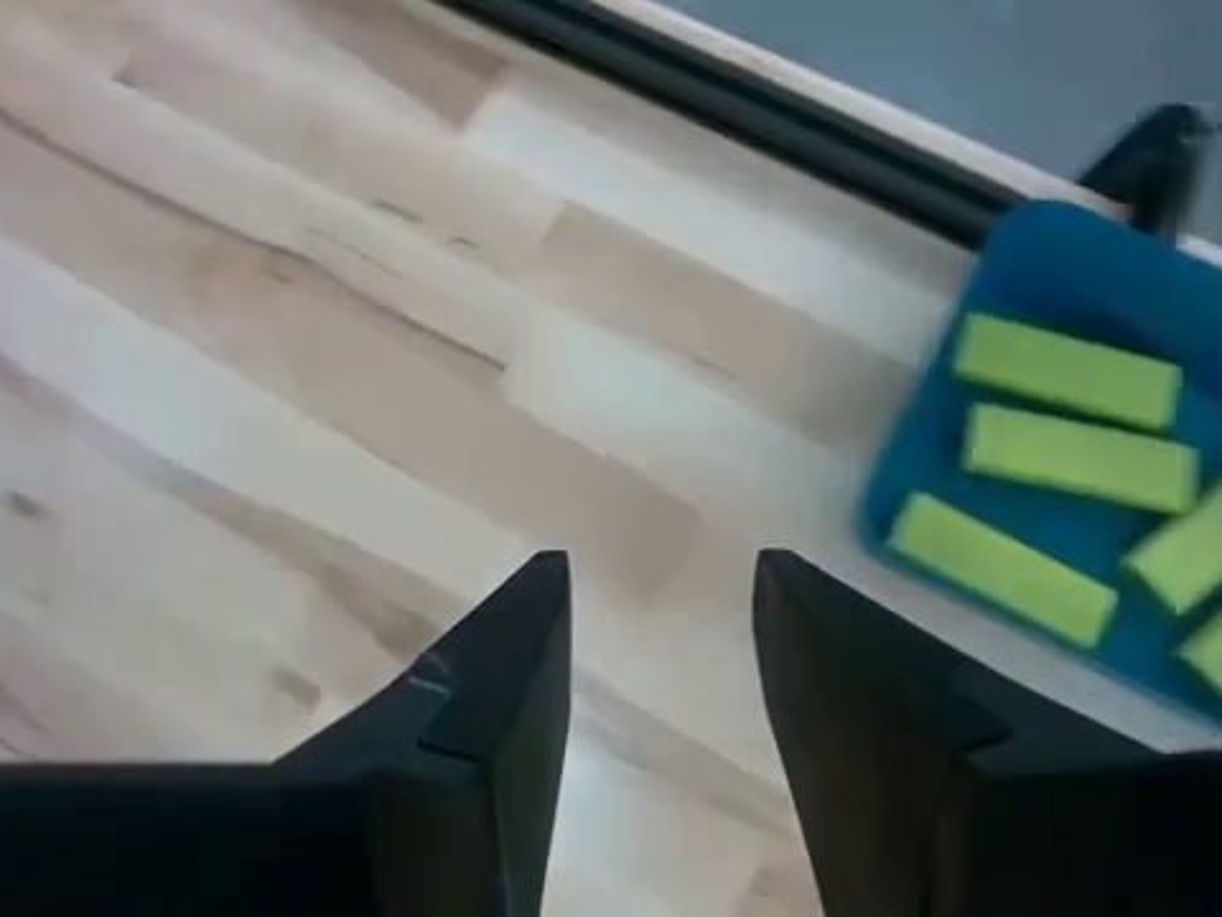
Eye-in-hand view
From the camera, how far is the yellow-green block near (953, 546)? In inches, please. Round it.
The depth is 12in.
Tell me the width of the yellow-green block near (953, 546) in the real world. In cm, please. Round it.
The yellow-green block near (953, 546): about 2cm.
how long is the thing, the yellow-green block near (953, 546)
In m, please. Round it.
Around 0.08m long.
